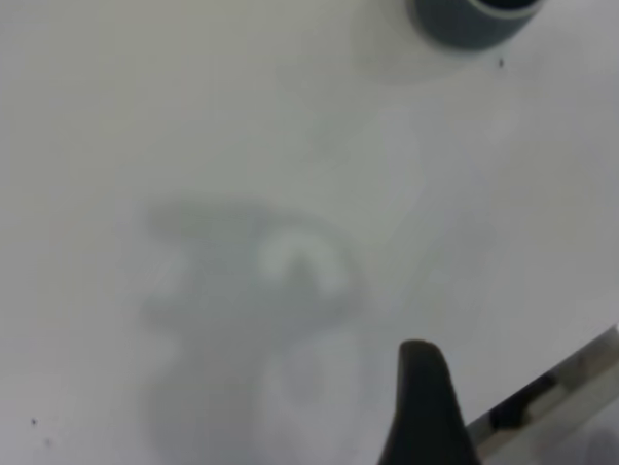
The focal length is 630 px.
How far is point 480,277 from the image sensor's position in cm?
54.3

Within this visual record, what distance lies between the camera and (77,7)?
0.506 metres

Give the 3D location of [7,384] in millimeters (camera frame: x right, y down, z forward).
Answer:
(-242, 122, 514)

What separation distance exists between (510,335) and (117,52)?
1.323 ft

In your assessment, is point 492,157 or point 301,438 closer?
point 301,438

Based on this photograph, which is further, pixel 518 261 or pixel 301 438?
pixel 518 261

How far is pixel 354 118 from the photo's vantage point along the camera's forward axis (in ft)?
1.732

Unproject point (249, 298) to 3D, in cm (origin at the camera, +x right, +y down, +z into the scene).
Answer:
(-5.0, 5.6, 52.7)

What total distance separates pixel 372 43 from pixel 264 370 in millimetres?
288

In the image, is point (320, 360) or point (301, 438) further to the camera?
point (320, 360)

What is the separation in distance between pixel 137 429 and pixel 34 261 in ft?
0.525

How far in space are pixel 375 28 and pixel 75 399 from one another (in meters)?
0.392

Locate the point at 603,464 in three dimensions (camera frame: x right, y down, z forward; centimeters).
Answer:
(37.9, 30.0, 81.0)

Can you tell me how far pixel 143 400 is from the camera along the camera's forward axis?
20.59 inches

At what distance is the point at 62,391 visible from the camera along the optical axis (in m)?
0.517

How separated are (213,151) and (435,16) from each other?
0.205 m

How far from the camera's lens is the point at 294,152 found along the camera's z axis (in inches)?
20.67

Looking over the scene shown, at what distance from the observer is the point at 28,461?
517 millimetres

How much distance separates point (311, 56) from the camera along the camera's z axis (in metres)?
0.523

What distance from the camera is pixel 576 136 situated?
0.544 meters

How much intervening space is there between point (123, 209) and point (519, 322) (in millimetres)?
349
